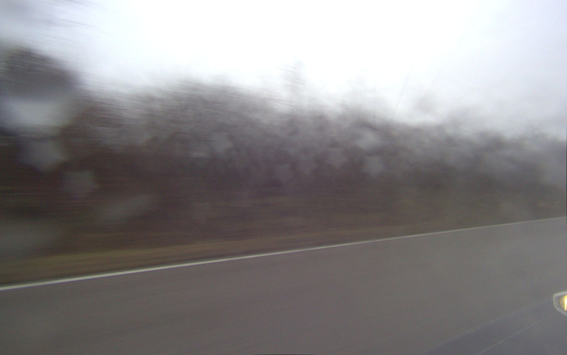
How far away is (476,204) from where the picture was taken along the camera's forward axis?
1629 cm

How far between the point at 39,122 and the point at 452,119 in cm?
2102

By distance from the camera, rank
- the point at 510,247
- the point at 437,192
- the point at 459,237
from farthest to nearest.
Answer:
the point at 437,192
the point at 459,237
the point at 510,247

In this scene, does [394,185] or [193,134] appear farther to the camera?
[394,185]

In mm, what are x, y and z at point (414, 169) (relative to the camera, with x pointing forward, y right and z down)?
(16027, 7121, -544)

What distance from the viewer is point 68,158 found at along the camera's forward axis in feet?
27.0

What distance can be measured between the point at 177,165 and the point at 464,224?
32.8ft

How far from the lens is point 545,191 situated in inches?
903

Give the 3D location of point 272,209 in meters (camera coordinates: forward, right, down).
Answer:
(10.02, -0.47, 0.97)

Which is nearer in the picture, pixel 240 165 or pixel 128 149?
pixel 128 149

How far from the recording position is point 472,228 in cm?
940

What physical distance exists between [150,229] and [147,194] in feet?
4.22

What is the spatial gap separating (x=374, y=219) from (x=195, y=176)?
7.05m

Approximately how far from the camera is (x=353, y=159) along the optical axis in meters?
13.9

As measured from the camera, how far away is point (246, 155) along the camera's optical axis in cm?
1089

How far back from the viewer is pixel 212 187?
32.5 ft

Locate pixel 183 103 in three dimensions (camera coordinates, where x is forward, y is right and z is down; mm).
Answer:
(9972, -3492, -2487)

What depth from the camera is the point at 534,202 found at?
19395 millimetres

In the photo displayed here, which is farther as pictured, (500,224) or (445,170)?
(445,170)

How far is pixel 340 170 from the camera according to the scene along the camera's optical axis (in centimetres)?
1326

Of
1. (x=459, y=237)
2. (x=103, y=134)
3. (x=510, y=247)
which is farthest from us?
(x=103, y=134)

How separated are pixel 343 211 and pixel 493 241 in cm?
507

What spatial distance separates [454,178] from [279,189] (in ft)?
42.6
